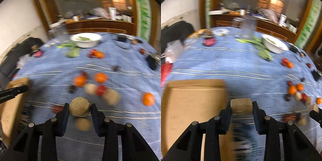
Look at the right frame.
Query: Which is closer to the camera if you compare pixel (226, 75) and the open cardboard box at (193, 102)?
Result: Going with the open cardboard box at (193, 102).
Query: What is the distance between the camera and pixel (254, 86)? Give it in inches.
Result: The depth is 9.1 in.
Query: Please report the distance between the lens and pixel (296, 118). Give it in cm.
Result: 17.7 cm.
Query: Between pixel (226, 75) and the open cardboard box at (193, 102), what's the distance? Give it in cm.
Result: Best guess: 13.4 cm.
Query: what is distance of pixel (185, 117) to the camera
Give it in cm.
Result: I'd estimate 14.3 cm.
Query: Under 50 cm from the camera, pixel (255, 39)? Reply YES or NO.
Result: YES
